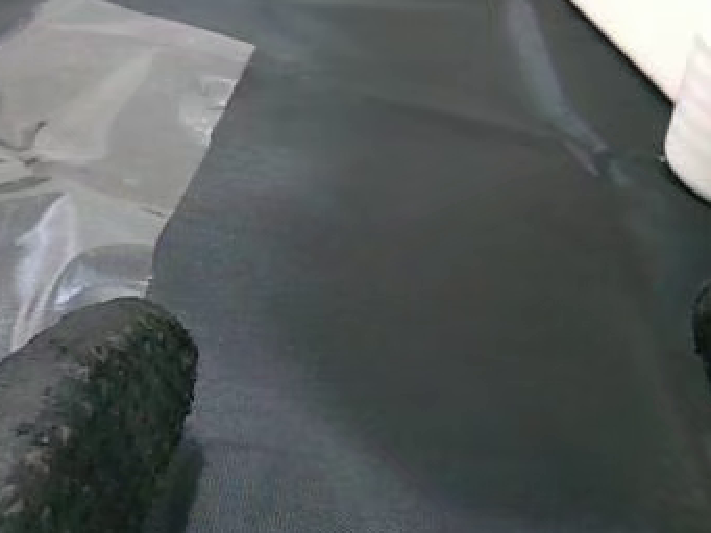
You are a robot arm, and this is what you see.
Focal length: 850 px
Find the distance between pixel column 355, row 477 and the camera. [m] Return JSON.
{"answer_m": 0.134}
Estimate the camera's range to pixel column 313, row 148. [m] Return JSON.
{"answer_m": 0.218}
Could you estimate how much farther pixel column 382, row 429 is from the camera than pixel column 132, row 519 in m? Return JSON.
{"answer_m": 0.065}
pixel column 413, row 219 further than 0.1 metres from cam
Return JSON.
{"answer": true}
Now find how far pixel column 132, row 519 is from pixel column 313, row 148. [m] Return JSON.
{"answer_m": 0.148}
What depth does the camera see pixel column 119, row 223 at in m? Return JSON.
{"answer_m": 0.184}
